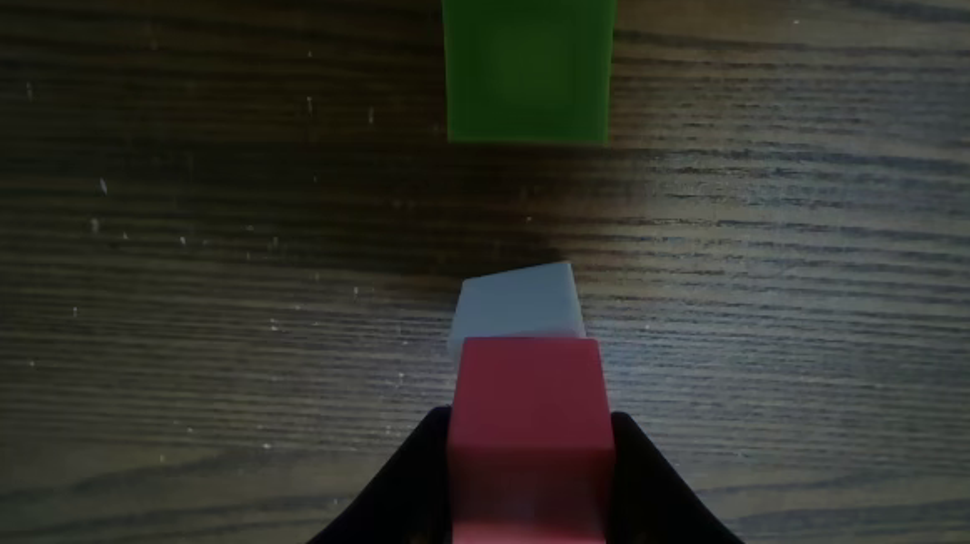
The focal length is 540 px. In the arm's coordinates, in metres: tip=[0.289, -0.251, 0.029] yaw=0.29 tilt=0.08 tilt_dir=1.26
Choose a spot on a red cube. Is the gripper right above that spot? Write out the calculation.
Red cube: pixel (531, 449)
Going straight down, the gripper lands at: (523, 445)
Error right in the picture ≈ 0.002 m
Error up in the picture ≈ 0.012 m
Picture right, in the arm's axes = (cos(yaw), sin(yaw)) = (cos(0.29), sin(0.29)) = (0.958, 0.286)
Picture up, in the arm's axes = (-sin(yaw), cos(yaw)) = (-0.286, 0.958)
Move = error right · picture right + error up · picture up = 0.002 · (0.958, 0.286) + 0.012 · (-0.286, 0.958) = (-0.002, 0.012) m
New position = tip + move = (0.289, -0.251) + (-0.002, 0.012) = (0.287, -0.239) m
Distance to move = √((-0.002)² + 0.012²) = 0.012 m
Lined up (within 0.02 m)? 0.012 < 0.02, so yes
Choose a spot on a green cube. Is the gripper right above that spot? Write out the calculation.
Green cube: pixel (528, 17)
Going straight down, the gripper lands at: (523, 445)
Error right in the picture ≈ 0.001 m
Error up in the picture ≈ 0.071 m
Picture right, in the arm's axes = (cos(yaw), sin(yaw)) = (cos(0.29), sin(0.29)) = (0.958, 0.286)
Picture up, in the arm's axes = (-sin(yaw), cos(yaw)) = (-0.286, 0.958)
Move = error right · picture right + error up · picture up = 0.001 · (0.958, 0.286) + 0.071 · (-0.286, 0.958) = (-0.019, 0.068) m
New position = tip + move = (0.289, -0.251) + (-0.019, 0.068) = (0.270, -0.183) m
Distance to move = √((-0.019)² + 0.068²) = 0.071 m
Lined up (within 0.02 m)? 0.071 ≥ 0.02, so no
